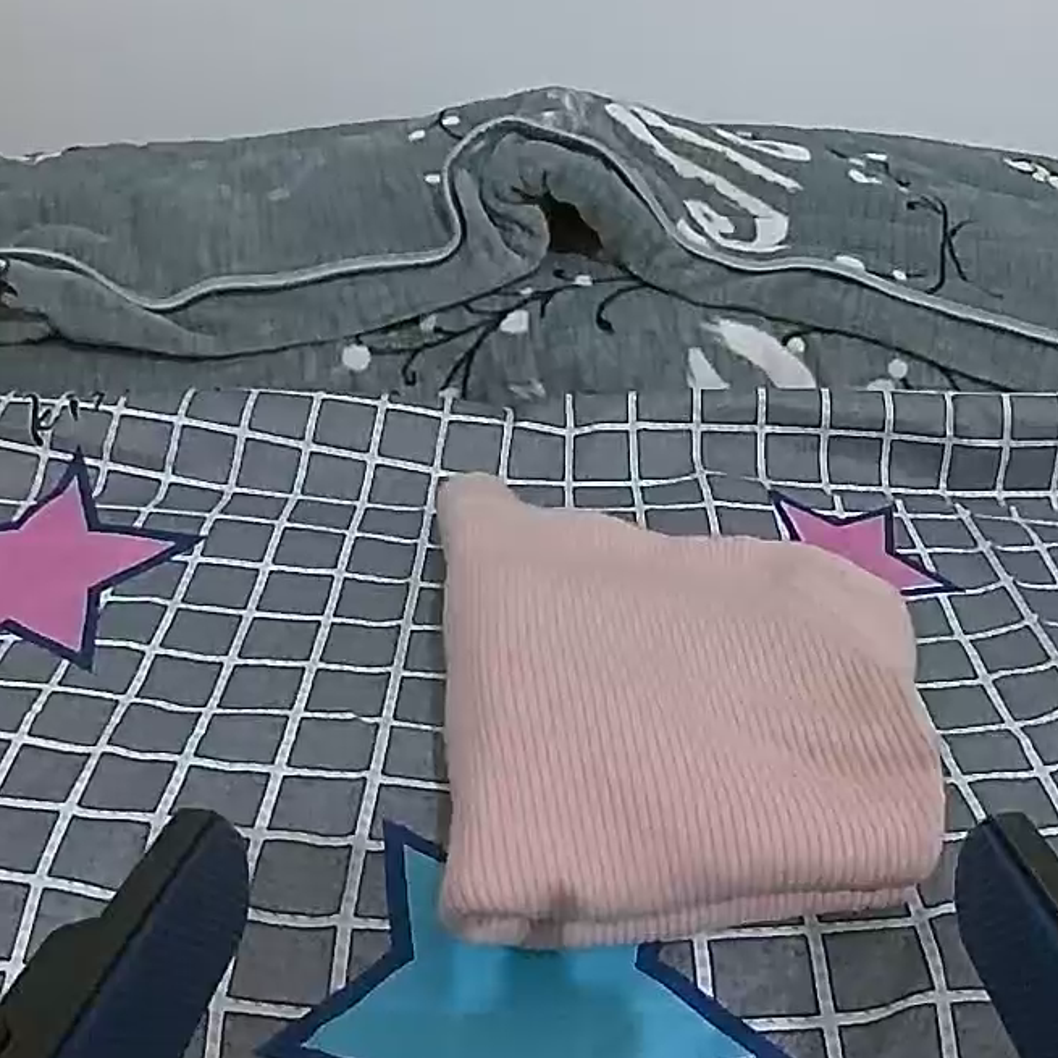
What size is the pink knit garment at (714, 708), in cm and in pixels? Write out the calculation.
Real size: about 18.5 cm
Endpoints: (446, 711), (921, 707)
Size in pixels = sqrt((921 - 446)^2 + (711 - 707)^2) = 475 px
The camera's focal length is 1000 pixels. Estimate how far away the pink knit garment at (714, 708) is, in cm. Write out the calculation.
Distance from the camera = focal length * real size / size in pixels = 1000 * 18.5 / 475 = 38.9 cm
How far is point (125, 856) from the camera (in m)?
0.35
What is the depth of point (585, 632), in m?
0.40
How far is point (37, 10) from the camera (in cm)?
88.6
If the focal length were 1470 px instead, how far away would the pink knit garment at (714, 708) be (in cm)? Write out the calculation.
Distance from the camera = focal length * real size / size in pixels = 1470 * 18.5 / 475 = 57.3 cm
